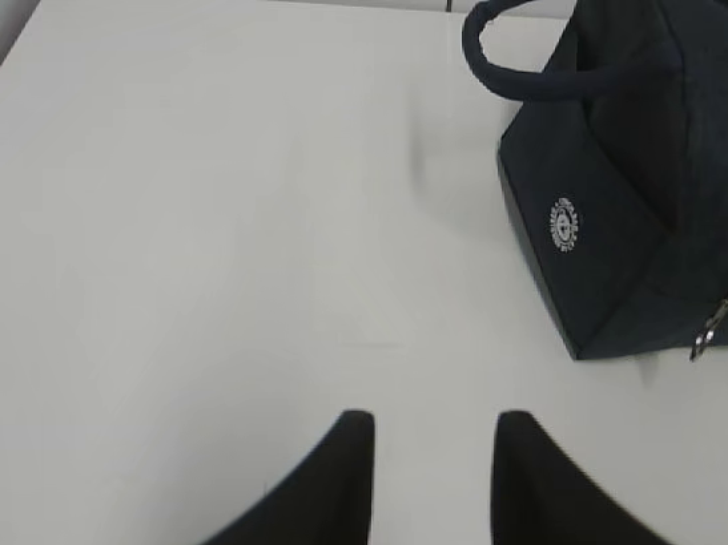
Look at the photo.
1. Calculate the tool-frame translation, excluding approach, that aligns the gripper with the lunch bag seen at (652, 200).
4.3 inches to the right / 0.0 inches up
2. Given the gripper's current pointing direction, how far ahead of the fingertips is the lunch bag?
8.8 inches
